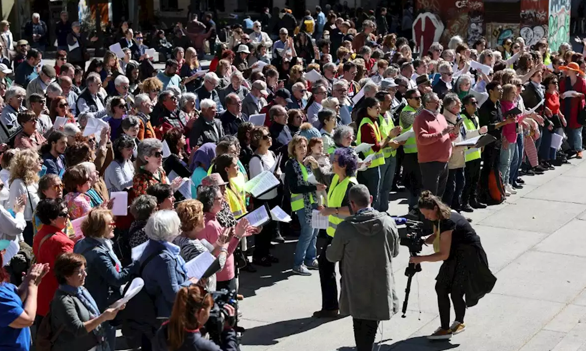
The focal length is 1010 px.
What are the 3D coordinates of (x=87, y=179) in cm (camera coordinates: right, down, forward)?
(-181, 4, 885)

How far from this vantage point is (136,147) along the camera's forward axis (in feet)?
36.2

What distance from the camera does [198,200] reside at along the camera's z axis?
8520 millimetres

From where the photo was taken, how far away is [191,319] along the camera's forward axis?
5.76 meters

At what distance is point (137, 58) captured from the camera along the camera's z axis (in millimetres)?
21220

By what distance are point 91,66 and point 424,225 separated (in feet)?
25.8

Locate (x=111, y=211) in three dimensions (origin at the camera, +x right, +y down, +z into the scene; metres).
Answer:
(-1.45, 0.28, 8.04)

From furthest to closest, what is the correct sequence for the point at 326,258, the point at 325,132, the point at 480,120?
1. the point at 480,120
2. the point at 325,132
3. the point at 326,258

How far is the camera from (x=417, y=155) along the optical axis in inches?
519

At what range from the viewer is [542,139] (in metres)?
16.6

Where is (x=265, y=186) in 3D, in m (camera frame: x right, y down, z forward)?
(-0.28, 0.11, 10.14)

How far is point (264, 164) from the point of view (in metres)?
11.0

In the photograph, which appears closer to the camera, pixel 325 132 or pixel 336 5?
pixel 325 132

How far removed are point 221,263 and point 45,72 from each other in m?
7.49

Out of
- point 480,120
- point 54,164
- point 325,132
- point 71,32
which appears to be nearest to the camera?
point 54,164

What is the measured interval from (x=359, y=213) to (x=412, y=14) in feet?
86.9

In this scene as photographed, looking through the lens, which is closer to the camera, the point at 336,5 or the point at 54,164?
the point at 54,164

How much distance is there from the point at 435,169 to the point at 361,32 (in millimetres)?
12052

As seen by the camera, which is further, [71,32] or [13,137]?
[71,32]

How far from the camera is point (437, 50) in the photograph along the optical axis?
18951 millimetres

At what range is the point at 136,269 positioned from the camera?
7.53 meters

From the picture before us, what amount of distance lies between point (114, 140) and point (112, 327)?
3840 millimetres

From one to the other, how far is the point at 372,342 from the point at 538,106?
8.31m
